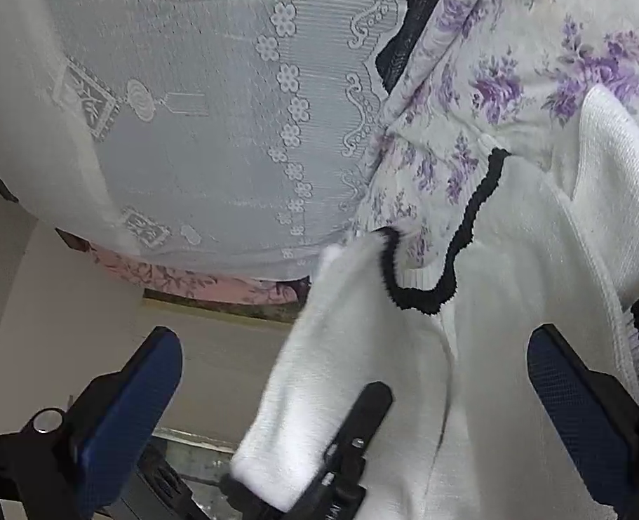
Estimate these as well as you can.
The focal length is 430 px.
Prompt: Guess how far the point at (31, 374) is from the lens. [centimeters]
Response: 174

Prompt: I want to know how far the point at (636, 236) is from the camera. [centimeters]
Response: 13

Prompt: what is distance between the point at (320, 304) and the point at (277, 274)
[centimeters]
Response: 102

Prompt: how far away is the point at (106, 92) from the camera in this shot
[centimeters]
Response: 66

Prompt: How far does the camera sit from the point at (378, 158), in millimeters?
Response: 650

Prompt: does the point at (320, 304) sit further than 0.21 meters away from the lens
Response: Yep.

